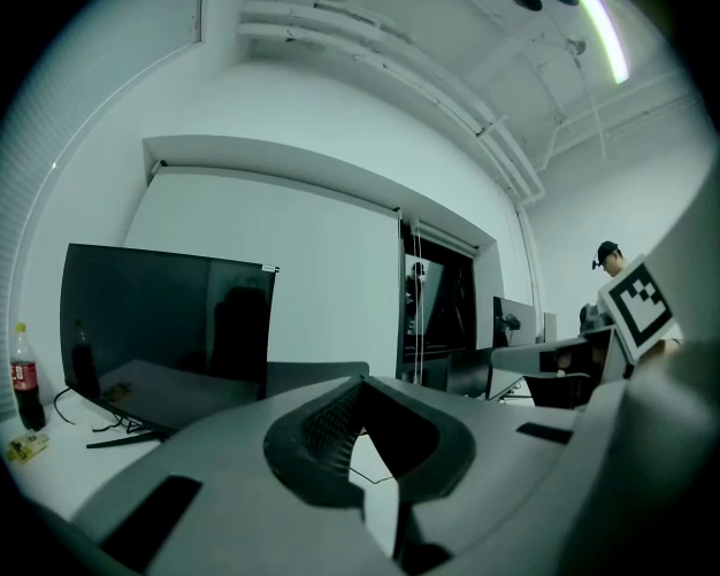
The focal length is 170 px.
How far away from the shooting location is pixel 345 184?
2.553ft

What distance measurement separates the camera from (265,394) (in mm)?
270

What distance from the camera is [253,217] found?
614 mm

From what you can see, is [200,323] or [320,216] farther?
[320,216]

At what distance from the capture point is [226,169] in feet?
1.92

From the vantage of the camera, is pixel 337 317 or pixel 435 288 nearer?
pixel 337 317

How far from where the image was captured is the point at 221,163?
1.873 feet

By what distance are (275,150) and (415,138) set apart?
0.97 meters

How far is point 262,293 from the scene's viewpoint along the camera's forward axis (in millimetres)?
284

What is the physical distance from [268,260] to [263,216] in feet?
0.63

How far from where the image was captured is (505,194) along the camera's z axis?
67.46 inches

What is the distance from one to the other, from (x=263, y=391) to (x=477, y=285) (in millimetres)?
1545

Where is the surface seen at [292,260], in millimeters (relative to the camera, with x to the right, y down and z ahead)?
(-265, -109, 655)

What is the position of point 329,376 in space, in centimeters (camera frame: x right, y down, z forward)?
(-8.1, 23.6, 43.0)

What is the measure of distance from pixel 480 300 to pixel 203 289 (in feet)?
5.25

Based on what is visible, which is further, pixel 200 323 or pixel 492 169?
pixel 492 169

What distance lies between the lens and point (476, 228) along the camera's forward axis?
1058 mm

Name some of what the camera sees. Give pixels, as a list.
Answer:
- bottle (25, 383)
- dark monitor (166, 327)
